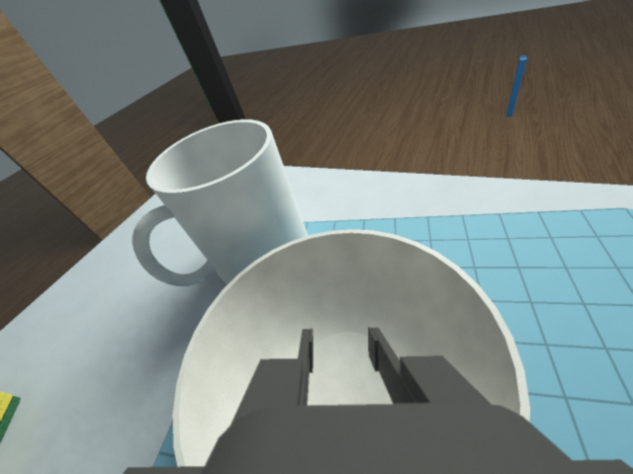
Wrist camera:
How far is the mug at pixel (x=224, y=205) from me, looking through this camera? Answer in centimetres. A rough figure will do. Approximately 18 cm.
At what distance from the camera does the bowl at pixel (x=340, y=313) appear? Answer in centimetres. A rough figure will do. Approximately 21 cm.
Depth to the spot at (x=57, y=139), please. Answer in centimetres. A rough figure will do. Approximately 155 cm.
